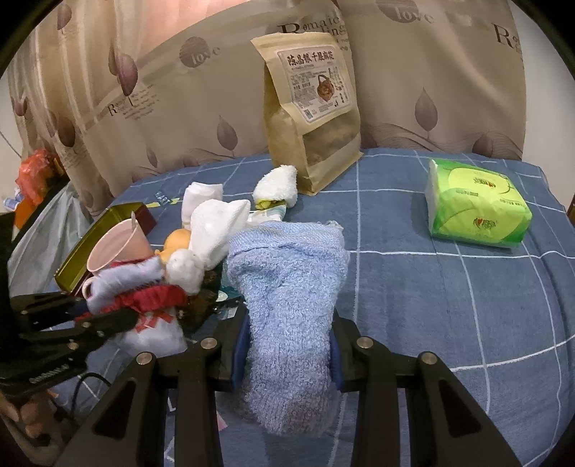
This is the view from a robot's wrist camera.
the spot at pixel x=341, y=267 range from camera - 112 millimeters.
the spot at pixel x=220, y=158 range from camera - 521 millimeters.
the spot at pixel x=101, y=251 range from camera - 238 millimeters.
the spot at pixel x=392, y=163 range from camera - 342 millimeters.
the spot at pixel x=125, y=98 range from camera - 391 millimeters.
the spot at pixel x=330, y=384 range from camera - 76 millimeters.
